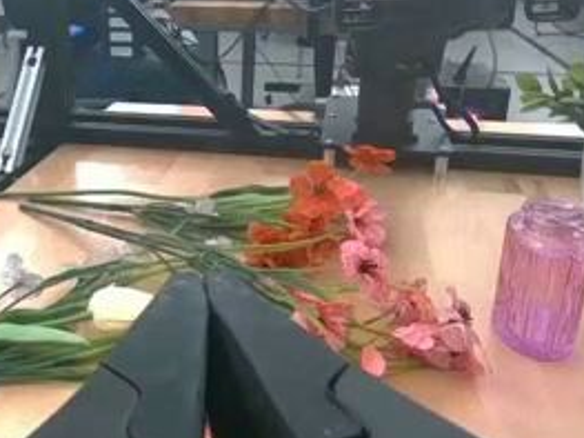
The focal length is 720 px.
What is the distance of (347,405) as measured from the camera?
6.8 centimetres

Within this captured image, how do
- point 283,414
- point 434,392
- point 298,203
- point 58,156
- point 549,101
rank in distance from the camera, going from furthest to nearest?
point 58,156 > point 549,101 > point 298,203 > point 434,392 > point 283,414

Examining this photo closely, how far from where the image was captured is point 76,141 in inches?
30.66

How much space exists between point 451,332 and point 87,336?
0.668 ft

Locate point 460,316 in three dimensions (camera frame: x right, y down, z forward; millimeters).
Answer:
(90, 53, 429)

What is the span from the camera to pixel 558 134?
803mm

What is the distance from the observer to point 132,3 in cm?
71.0

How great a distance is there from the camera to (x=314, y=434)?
0.064 m

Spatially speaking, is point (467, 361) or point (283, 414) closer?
point (283, 414)

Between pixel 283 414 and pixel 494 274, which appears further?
pixel 494 274

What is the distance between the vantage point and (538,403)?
41.3cm

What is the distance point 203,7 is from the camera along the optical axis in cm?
196.8

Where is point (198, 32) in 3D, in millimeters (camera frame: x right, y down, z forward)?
(-270, -536, 2043)

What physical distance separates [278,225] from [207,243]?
0.172ft

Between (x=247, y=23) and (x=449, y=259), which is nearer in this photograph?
(x=449, y=259)

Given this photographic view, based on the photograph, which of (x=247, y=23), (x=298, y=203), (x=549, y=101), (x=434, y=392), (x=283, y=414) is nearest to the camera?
(x=283, y=414)

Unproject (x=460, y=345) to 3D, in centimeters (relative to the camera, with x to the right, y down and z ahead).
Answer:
(8.7, 6.7, 41.8)

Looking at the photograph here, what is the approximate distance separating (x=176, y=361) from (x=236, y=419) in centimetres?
1.6

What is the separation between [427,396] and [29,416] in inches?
8.25

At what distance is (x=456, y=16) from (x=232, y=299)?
0.491m

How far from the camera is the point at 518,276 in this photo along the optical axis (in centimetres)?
45.1

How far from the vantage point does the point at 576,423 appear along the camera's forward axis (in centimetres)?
40.0

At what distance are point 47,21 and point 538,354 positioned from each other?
22.01 inches
